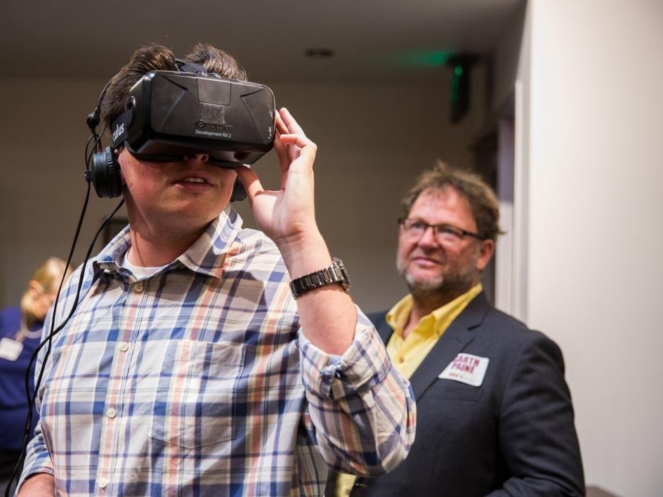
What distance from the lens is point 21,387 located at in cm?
326

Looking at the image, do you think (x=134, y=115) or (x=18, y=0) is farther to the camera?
(x=18, y=0)

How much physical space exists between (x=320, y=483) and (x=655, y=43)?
2515 mm

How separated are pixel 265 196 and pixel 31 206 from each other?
14.2ft

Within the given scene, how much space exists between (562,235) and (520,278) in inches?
10.2

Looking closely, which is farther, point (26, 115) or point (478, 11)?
point (26, 115)

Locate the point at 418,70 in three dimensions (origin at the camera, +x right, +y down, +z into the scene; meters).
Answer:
(0.51, -1.04, 4.33)

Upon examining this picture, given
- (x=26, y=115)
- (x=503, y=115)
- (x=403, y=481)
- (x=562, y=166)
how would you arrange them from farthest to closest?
(x=26, y=115)
(x=503, y=115)
(x=562, y=166)
(x=403, y=481)

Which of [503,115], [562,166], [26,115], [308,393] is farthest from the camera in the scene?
[26,115]

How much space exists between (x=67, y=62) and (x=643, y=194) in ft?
10.2

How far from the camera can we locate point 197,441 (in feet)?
2.93

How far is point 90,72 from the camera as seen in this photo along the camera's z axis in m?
4.39

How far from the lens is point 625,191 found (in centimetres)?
282

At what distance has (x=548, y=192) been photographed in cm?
282

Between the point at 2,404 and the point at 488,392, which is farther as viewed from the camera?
the point at 2,404

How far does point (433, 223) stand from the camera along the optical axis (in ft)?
6.56

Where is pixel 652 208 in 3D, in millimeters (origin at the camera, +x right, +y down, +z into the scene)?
(1222, -154, 2832)

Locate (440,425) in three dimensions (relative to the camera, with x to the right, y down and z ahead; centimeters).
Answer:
(24, 39, 161)

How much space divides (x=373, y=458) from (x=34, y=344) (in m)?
2.76

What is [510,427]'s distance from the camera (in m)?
1.56

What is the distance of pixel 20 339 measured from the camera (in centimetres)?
323

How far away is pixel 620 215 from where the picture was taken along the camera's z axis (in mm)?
2828

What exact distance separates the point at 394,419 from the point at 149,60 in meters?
0.58
